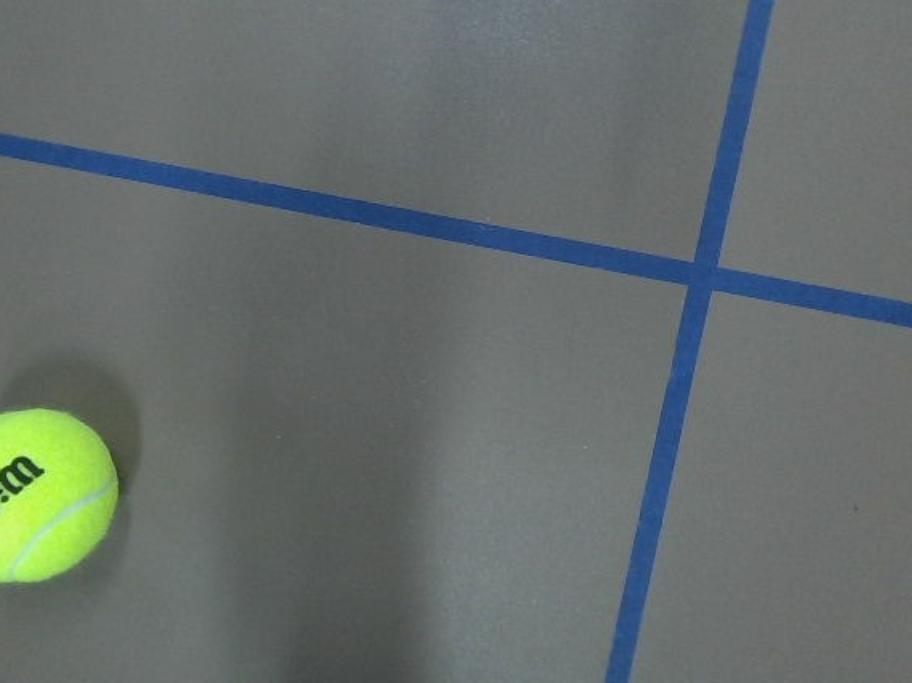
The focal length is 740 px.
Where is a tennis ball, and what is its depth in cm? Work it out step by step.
Position in the image: (24, 491)
Opposite edges: (24, 411), (24, 581)
Size in pixels = 581 - 411 = 170 px
Actual size: about 6.5 cm
Depth = focal length * actual size / size in pixels = 740 * 6.5 / 170 = 28.3 cm
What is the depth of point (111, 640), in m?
0.339
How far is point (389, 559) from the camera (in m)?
0.328
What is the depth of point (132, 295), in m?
0.334
